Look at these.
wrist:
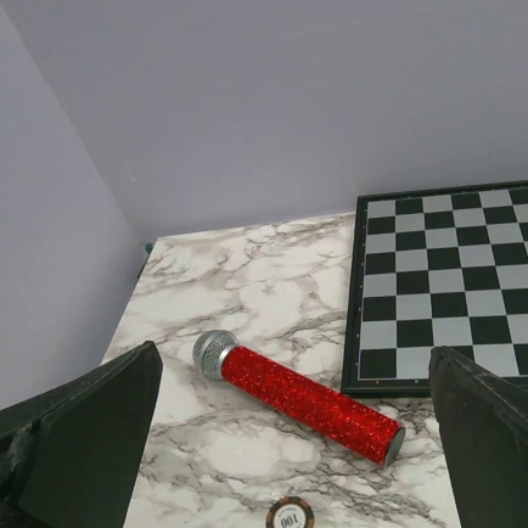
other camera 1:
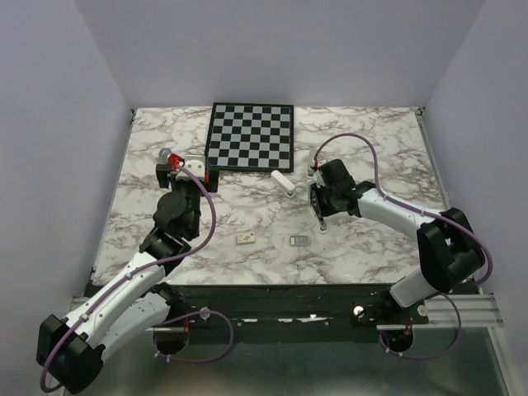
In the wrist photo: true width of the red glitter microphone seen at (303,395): 1.5 in
